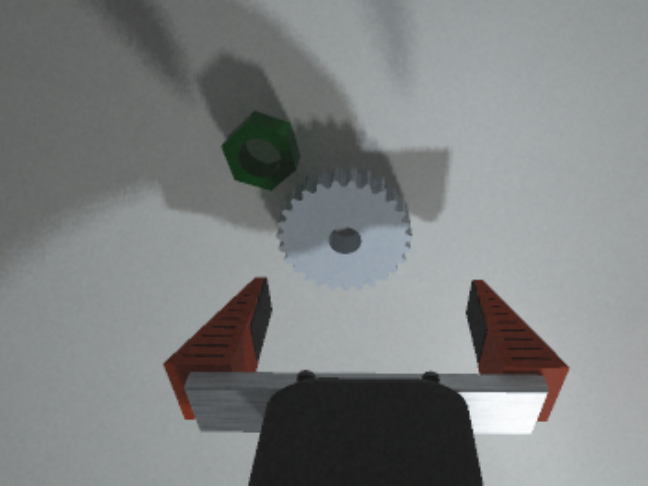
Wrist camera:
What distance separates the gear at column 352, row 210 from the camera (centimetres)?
roughly 18.2 centimetres
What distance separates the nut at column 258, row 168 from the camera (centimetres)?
roughly 18.2 centimetres
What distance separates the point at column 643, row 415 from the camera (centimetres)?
roughly 27.5 centimetres
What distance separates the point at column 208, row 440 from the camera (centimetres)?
roughly 31.9 centimetres
